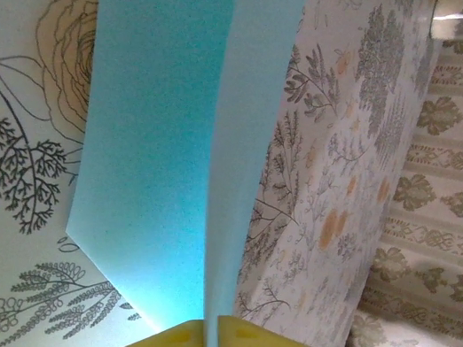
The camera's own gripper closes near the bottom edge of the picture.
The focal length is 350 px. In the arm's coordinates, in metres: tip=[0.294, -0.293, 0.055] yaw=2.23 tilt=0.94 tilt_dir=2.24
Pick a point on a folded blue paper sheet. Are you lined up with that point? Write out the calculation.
Folded blue paper sheet: pixel (159, 172)
Where the gripper would land, going straight down: (156, 303)
Error right in the image ≈ 0.006 m
Error up in the image ≈ 0.041 m
Image right, in the arm's axes = (cos(yaw), sin(yaw)) = (cos(2.23), sin(2.23)) = (-0.612, 0.790)
Image up, in the arm's axes = (-sin(yaw), cos(yaw)) = (-0.790, -0.612)
Move = error right × image right + error up × image up = 0.006 × (-0.612, 0.790) + 0.041 × (-0.790, -0.612) = (-0.036, -0.020) m
Target = tip + move = (0.294, -0.293) + (-0.036, -0.020) = (0.258, -0.313) m
Distance to move = √((-0.036)² + (-0.020)²) = 0.041 m
Lined up (within 0.02 m)? 0.041 ≥ 0.02, so no
